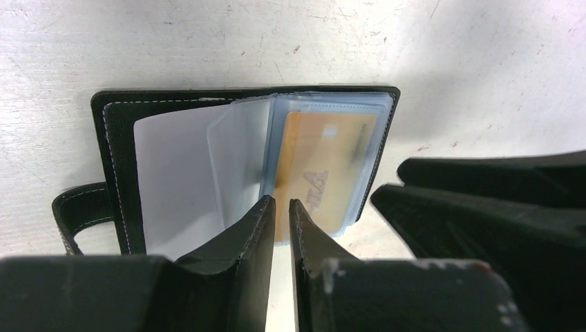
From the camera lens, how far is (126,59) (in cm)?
11.1

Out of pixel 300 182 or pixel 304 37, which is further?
pixel 300 182

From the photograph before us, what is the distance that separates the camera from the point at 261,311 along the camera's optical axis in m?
0.105

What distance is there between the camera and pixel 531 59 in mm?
240

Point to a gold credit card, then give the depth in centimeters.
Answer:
[325,166], 17.1 centimeters

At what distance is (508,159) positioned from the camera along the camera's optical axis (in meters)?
0.147

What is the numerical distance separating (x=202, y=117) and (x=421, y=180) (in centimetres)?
12.3

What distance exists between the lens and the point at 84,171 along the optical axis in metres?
0.124

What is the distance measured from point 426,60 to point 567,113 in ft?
0.879

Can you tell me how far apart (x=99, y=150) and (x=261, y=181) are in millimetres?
77

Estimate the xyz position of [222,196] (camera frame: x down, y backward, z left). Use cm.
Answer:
(1.4, -15.7, 3.6)

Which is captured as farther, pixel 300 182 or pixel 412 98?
pixel 412 98

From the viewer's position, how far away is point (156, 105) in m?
0.120

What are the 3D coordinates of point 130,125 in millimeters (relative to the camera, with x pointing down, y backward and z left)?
(-18, -119, 64)

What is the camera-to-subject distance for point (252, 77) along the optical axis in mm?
138

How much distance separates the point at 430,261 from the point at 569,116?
0.435 meters

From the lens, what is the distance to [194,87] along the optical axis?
12.8 cm

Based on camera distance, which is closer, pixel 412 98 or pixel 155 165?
pixel 155 165
